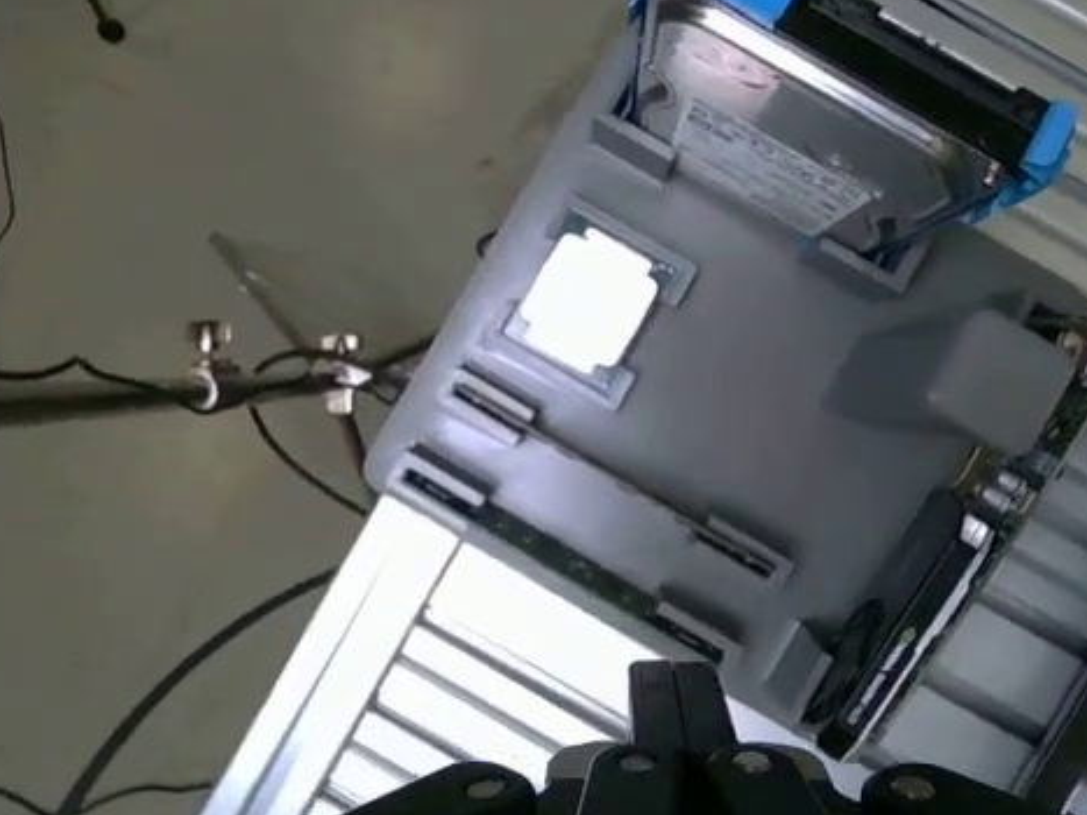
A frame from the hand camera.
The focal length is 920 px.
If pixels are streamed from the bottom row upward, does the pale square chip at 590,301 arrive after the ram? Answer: yes
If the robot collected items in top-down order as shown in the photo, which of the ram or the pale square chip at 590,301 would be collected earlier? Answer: the pale square chip
